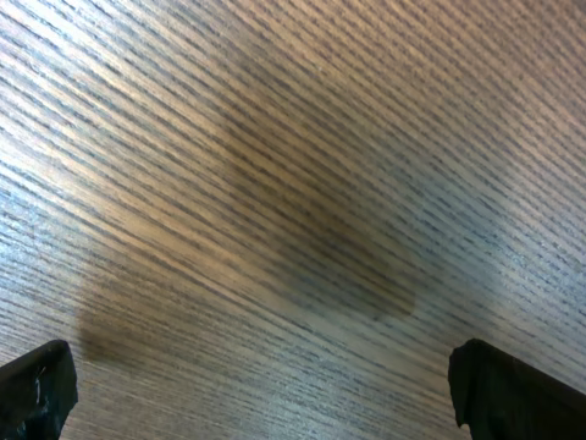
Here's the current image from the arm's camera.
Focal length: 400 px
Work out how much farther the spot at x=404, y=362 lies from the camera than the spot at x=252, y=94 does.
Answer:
3.2 cm.
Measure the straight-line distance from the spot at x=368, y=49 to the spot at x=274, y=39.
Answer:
2.0 cm.
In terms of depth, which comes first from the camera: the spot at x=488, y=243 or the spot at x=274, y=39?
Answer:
The spot at x=274, y=39.
